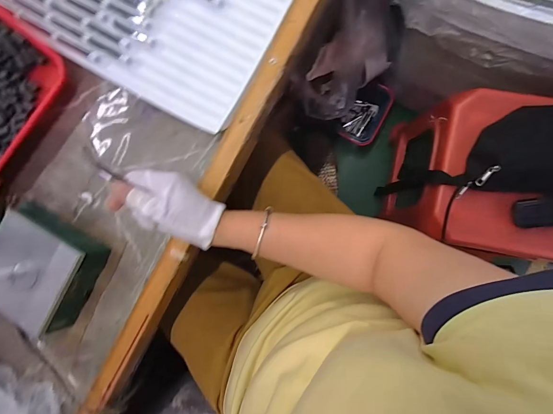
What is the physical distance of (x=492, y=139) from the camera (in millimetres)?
511

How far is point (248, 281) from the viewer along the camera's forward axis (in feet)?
1.902

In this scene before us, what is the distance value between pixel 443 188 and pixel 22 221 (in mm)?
635

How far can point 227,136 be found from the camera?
1.336 feet

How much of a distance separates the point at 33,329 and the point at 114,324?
8.9 centimetres

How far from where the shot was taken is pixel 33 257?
0.424 meters

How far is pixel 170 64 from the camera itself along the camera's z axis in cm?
42.9

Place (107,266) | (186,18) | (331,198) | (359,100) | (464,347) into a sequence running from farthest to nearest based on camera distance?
(359,100), (331,198), (107,266), (186,18), (464,347)

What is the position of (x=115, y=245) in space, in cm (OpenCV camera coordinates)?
(-21.9, 5.4, 45.9)

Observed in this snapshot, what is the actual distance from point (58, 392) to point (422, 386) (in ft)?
1.657

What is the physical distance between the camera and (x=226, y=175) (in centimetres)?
40.5

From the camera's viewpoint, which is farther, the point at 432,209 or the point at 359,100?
the point at 359,100

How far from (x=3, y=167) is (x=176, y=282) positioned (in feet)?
0.951

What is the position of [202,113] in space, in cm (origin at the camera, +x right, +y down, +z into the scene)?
(-9.2, -12.0, 40.9)

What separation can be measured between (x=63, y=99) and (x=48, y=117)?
0.033m

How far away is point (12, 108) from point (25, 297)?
0.260 metres

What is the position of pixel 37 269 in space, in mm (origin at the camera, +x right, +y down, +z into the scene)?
(-295, 78, 424)

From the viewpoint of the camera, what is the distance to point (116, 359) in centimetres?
42.8

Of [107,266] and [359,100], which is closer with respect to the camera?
[107,266]

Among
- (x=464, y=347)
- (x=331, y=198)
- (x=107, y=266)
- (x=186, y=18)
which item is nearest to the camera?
(x=464, y=347)

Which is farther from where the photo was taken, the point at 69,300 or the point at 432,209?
the point at 432,209

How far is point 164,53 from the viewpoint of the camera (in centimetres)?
43.2

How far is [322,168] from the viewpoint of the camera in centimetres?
105.0
